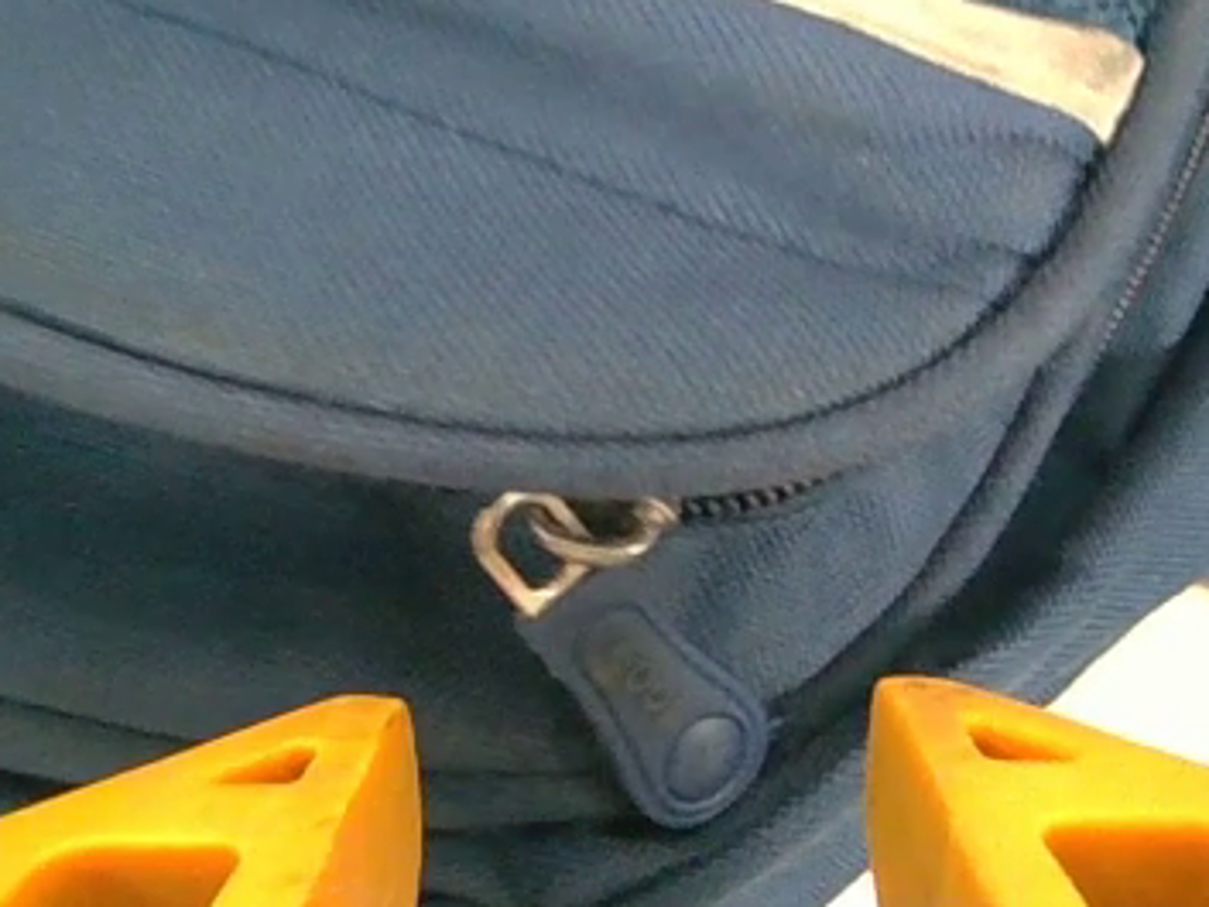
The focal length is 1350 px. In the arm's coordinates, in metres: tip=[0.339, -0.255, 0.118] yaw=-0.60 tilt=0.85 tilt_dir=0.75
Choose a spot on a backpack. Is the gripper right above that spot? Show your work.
Backpack: pixel (453, 80)
Spot straight below the gripper: (550, 767)
Gap right in the image ≈ -0.017 m
Gap up in the image ≈ 0.049 m
Image right, in the arm's axes = (cos(yaw), sin(yaw)) = (cos(-0.60), sin(-0.60)) = (0.825, -0.565)
Image up, in the arm's axes = (-sin(yaw), cos(yaw)) = (0.565, 0.825)
Move = gap right × image right + gap up × image up = -0.017 × (0.825, -0.565) + 0.049 × (0.565, 0.825) = (0.014, 0.050) m
Goal = tip + move = (0.339, -0.255) + (0.014, 0.050) = (0.353, -0.205) m
Distance to move = √(0.014² + 0.050²) = 0.052 m
Lined up (within 0.02 m)? 0.052 ≥ 0.02, so no
